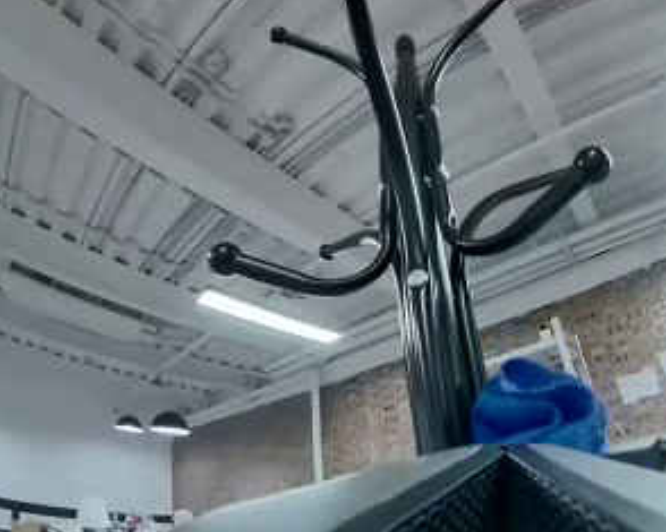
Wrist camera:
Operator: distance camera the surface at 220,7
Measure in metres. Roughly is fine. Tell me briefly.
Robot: The surface at 220,7 sits about 1.5 meters away.
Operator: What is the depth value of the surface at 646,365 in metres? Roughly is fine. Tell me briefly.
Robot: 1.7 meters.
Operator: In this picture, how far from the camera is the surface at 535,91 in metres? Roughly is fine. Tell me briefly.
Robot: Approximately 1.4 meters.
